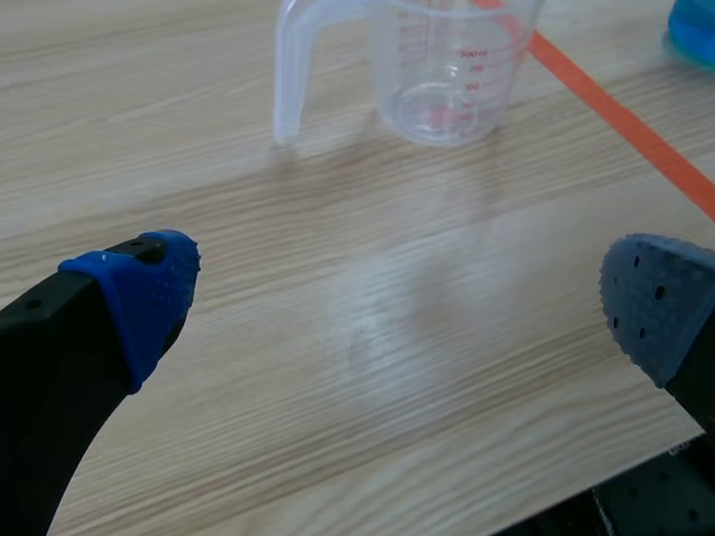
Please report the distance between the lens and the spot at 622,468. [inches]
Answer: 7.3
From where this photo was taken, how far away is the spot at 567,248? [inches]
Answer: 9.6
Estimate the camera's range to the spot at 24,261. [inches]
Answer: 9.4
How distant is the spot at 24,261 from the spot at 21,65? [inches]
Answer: 7.1
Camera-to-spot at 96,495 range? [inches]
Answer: 7.0
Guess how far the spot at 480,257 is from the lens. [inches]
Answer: 9.5
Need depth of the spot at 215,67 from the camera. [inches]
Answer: 13.2
